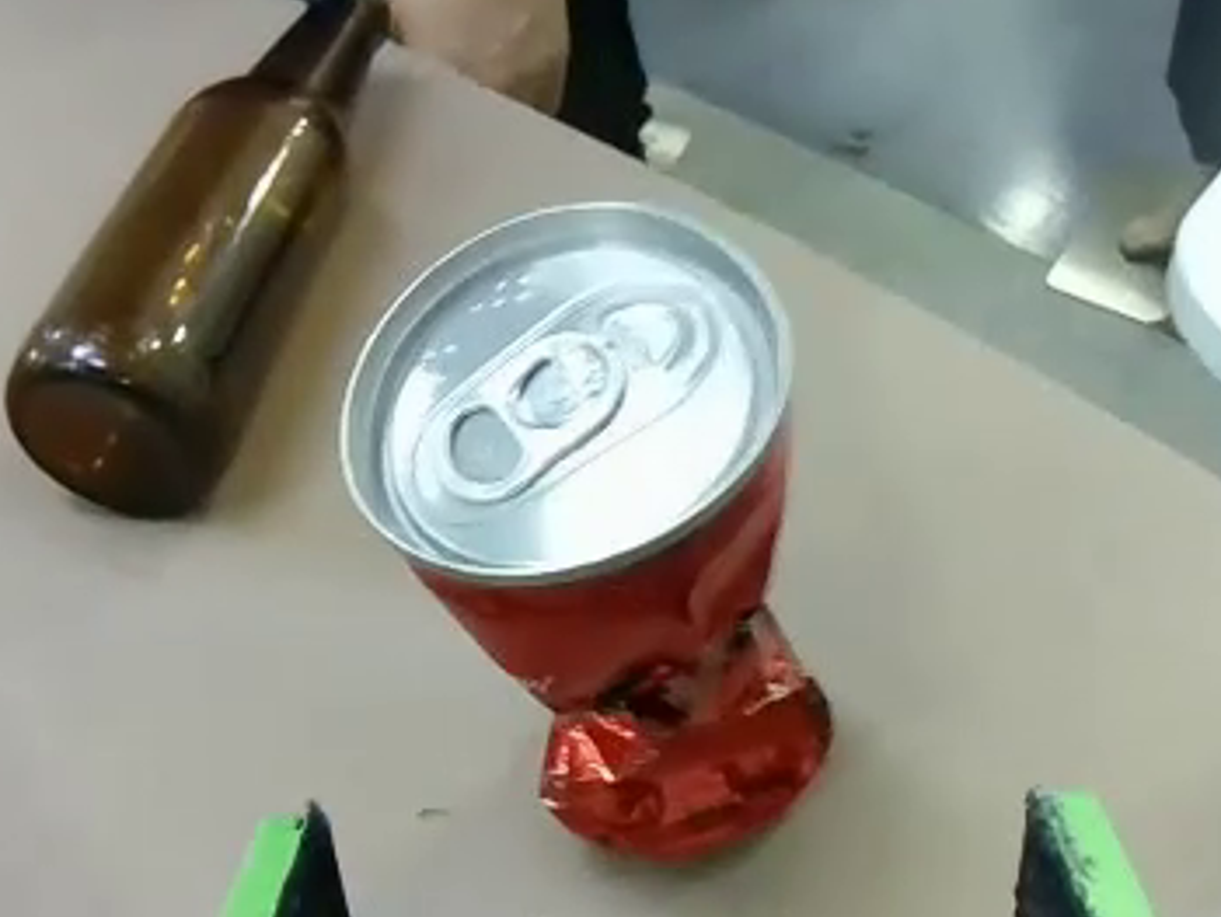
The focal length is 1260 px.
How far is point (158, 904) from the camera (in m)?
0.225
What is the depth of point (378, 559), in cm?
27.6
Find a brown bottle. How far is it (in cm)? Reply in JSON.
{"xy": [137, 374], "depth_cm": 25.5}
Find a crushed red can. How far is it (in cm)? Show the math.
Location: (570, 399)
Edge pixels: (405, 555), (780, 516)
Span in pixels = √((780 - 405)² + (555 - 516)²) = 377 px
Real span ≈ 4.3 cm
Distance = focal length · real span / span in pixels = 1260 · 4.3 / 377 = 14.4 cm
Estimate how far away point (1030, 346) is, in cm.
157.5
